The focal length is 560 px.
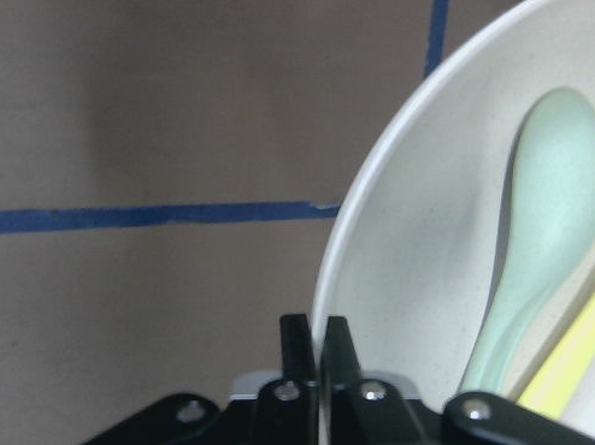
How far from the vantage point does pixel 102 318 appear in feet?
0.875

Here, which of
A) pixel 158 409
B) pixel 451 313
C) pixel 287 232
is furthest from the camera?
pixel 287 232

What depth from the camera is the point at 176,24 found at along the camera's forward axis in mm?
244

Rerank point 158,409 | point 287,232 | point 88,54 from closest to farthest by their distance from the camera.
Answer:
point 158,409 → point 88,54 → point 287,232

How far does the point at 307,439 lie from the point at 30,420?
22.0 cm

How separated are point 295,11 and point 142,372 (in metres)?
0.192

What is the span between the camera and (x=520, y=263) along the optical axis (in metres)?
0.182

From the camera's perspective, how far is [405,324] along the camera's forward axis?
0.179 metres

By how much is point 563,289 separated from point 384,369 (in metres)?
0.068

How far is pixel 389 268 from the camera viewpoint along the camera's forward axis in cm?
16.9

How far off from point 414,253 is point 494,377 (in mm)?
53

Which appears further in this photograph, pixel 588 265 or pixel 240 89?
pixel 240 89

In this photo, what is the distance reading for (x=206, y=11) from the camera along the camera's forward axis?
247mm

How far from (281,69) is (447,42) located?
95mm

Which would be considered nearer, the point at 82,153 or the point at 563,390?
the point at 563,390

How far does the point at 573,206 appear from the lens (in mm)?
176

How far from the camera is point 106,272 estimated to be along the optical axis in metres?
0.262

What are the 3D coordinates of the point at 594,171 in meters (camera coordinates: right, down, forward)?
(0.091, -0.016, 0.176)

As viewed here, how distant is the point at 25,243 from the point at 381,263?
164 millimetres

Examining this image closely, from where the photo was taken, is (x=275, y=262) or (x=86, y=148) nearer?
(x=86, y=148)

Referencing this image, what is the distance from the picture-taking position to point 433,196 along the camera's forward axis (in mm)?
166

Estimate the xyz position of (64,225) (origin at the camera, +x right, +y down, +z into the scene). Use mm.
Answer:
(-104, 1, 248)

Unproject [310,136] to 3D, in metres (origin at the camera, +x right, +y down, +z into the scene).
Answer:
(0.006, -0.043, 0.283)
